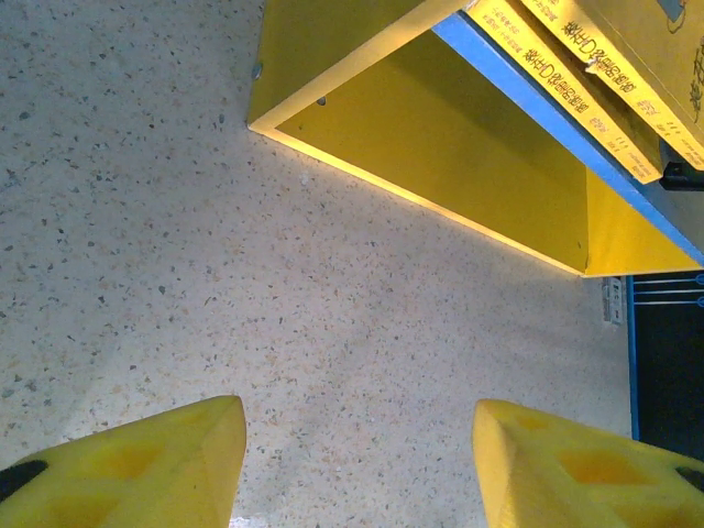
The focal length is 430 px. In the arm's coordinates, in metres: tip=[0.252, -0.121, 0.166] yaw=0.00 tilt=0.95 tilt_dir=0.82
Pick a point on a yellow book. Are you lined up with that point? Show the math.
Yellow book: pixel (597, 109)
Where the gripper would land if lowered straight down: (137, 372)
Gap right in the picture: about 0.160 m
Gap up in the picture: about 0.132 m
Picture right, in the arm's axes = (cos(yaw), sin(yaw)) = (cos(0.00), sin(0.00)) = (1.000, 0.000)
Picture up, in the arm's axes = (-sin(yaw), cos(yaw)) = (0.000, 1.000)
Move = gap right * picture right + gap up * picture up = 0.160 * (1.000, 0.000) + 0.132 * (0.000, 1.000) = (0.160, 0.132) m
Goal = tip + move = (0.252, -0.121) + (0.160, 0.132) = (0.412, 0.011) m
Distance to move = sqrt(0.160^2 + 0.132^2) = 0.207 m
Lined up (within 0.02 m)? 0.207 >= 0.02, so no
